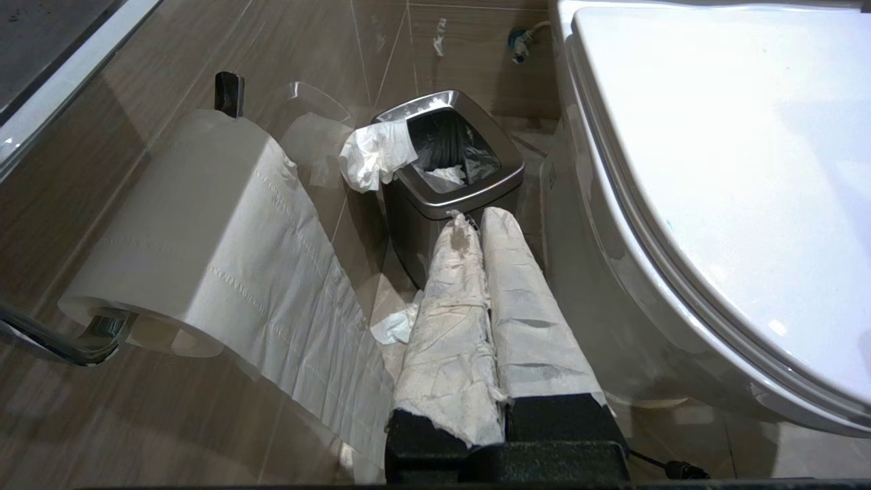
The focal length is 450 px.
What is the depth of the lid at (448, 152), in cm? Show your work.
Physical size: about 18.0 cm
Opposite edges: (398, 171), (504, 132)
Size in the image = sqrt((504 - 398)^2 + (171 - 132)^2) = 113 px
Distance = focal length * physical size / size in the image = 450 * 18.0 / 113 = 71.7 cm
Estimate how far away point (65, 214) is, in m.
0.227
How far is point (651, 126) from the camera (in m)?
0.453
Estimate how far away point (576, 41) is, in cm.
56.0
